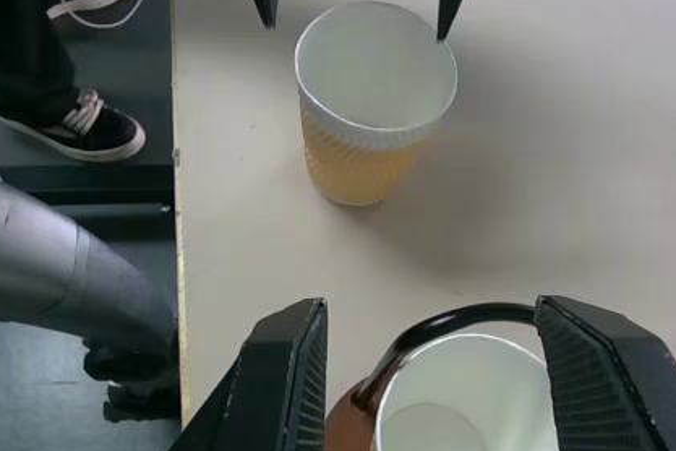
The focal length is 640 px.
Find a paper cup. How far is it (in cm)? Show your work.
Position in the image: (375, 68)
Opposite edges: (368, 2), (390, 194)
Apparent span = √((390 − 368)² + (194 − 2)²) = 193 px
Actual span ≈ 9.8 cm
Depth = focal length × actual span ÷ apparent span = 640 × 9.8 ÷ 193 = 32.5 cm
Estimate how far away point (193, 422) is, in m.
0.070
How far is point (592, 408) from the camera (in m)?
0.078
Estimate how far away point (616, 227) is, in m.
0.372
